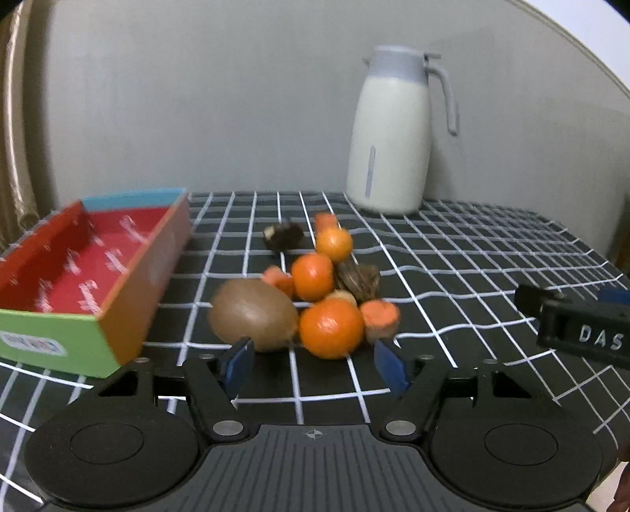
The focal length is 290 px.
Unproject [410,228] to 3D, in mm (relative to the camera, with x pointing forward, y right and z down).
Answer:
(398, 135, -59)

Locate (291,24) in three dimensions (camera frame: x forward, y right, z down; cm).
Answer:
(37.3, -3.9, -42.5)

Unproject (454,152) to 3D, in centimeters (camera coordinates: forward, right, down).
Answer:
(51.3, 28.4, -24.0)

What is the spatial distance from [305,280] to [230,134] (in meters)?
0.375

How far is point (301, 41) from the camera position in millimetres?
393

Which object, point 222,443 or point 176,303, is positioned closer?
point 222,443

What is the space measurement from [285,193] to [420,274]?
0.944ft

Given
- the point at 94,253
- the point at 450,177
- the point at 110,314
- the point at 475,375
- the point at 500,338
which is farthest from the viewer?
the point at 450,177

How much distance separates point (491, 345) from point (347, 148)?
1.373 ft

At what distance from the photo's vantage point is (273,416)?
151 mm

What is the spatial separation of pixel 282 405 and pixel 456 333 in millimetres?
148

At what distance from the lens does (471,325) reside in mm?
221

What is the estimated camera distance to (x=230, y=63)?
40.0 cm

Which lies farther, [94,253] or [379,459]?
[94,253]

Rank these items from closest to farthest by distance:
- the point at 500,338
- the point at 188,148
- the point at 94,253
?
the point at 500,338
the point at 94,253
the point at 188,148

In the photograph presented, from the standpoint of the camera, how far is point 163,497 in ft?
0.115

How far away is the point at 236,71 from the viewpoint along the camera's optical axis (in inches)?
16.15

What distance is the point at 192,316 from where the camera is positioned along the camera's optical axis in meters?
0.216

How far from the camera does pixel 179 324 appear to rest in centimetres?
20.6

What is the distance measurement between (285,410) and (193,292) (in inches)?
5.49

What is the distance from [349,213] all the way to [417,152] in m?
0.140

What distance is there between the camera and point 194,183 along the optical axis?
0.505 metres

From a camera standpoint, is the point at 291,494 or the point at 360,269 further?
the point at 360,269
